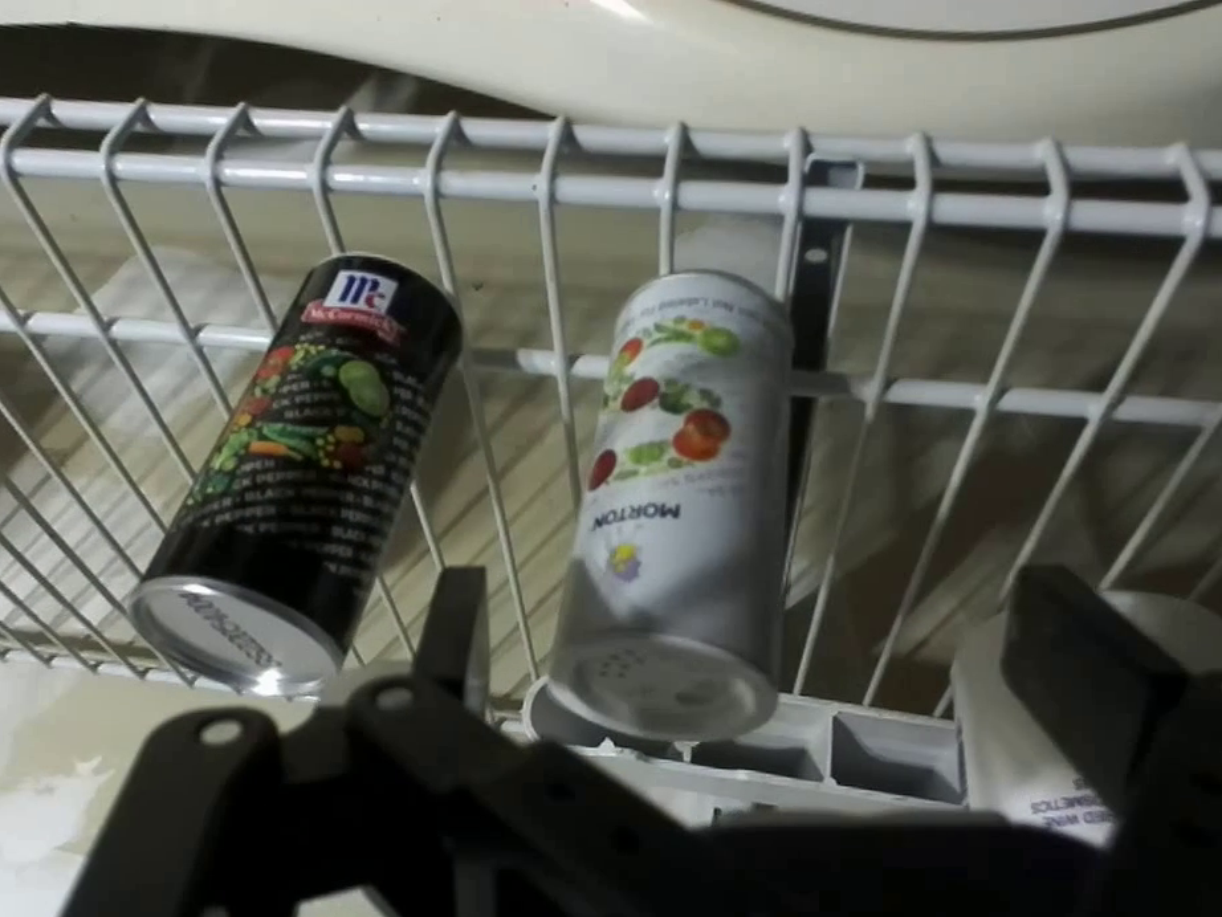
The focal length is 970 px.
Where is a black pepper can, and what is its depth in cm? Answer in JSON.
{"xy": [300, 464], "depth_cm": 18.5}
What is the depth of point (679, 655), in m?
0.159
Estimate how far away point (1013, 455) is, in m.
0.248
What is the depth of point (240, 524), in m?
0.177
